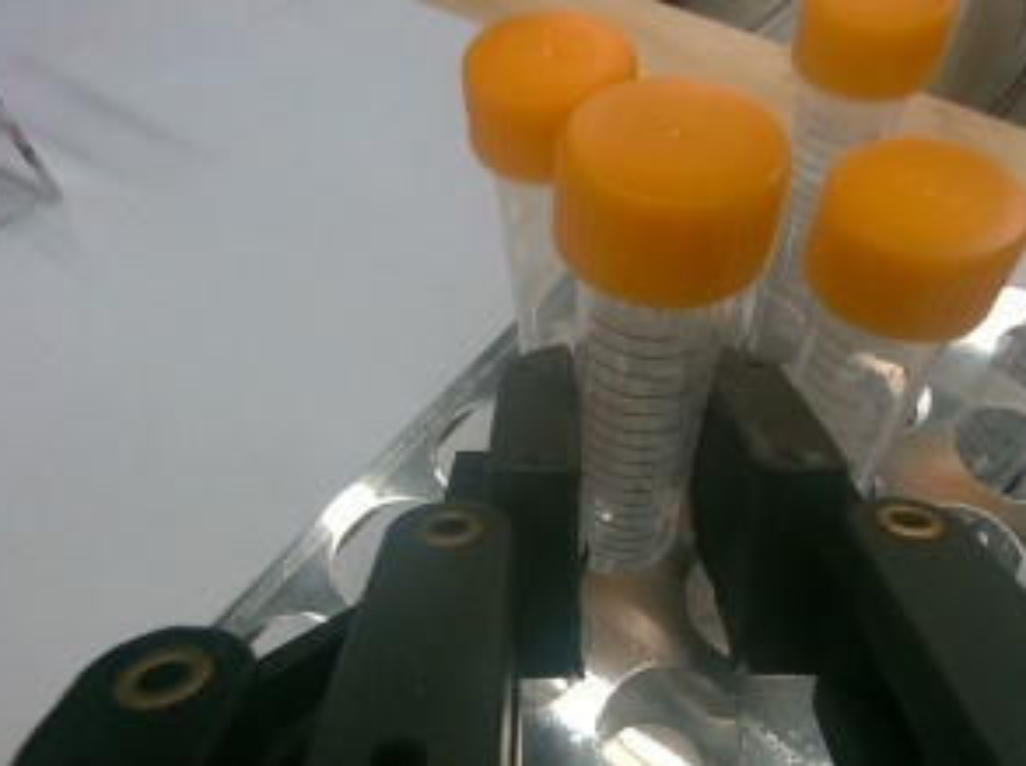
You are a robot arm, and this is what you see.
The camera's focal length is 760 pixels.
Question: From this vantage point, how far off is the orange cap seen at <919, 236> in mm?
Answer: 74 millimeters

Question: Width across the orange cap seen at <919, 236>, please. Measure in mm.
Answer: 19 millimeters

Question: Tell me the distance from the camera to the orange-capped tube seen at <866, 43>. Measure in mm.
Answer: 102 millimeters

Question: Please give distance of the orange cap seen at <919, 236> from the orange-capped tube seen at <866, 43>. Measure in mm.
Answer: 44 millimeters

